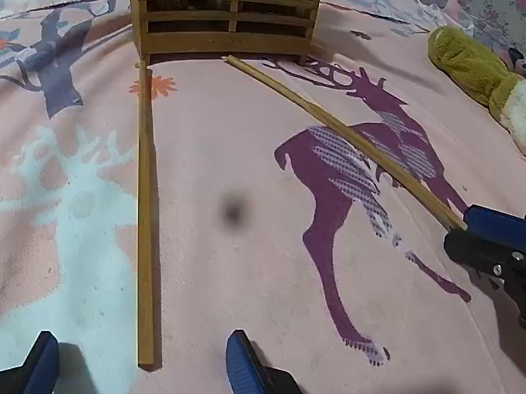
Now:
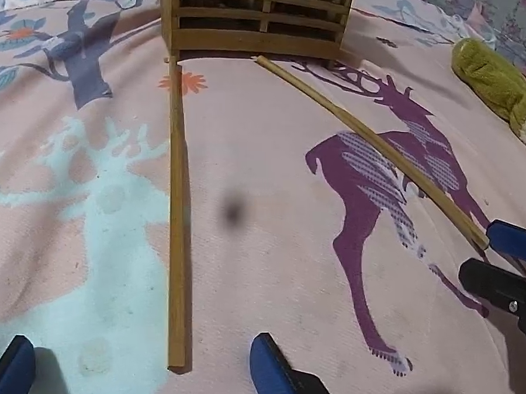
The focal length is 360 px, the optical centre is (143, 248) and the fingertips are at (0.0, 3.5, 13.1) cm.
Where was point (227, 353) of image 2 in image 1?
[199, 350]
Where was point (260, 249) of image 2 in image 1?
[230, 246]
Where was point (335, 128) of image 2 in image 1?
[306, 123]
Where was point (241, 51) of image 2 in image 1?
[211, 52]
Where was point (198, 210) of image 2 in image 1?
[166, 211]
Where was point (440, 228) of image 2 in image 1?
[416, 216]
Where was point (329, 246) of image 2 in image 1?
[299, 240]
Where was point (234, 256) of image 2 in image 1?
[203, 254]
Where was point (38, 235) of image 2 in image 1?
[12, 241]
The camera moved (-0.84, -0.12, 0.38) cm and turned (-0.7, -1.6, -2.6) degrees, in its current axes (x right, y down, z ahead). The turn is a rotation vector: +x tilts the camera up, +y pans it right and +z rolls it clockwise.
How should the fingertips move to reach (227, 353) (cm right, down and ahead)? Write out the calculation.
In image 1: (199, 350)
Lens distortion: too large to triangulate
Depth by eye ≈ 12.0 cm
Right of the camera ≈ 2.9 cm
Down from the camera ≈ 3.7 cm
Offset = (right, down, depth) − fingertips = (2.9, 3.7, 12.0) − (0.0, 3.5, 13.1) = (2.9, 0.2, -1.1) cm
Between the fingers? maybe
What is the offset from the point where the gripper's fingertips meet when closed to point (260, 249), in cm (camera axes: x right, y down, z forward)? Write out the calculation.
In image 1: (230, 246)
Lens distortion: too large to triangulate
Depth by eye ≈ 14.4 cm
Right of the camera ≈ 4.9 cm
Down from the camera ≈ 0.0 cm
Offset = (right, down, depth) − fingertips = (4.9, 0.0, 14.4) − (0.0, 3.5, 13.1) = (4.9, -3.5, 1.3) cm
Between the fingers? no
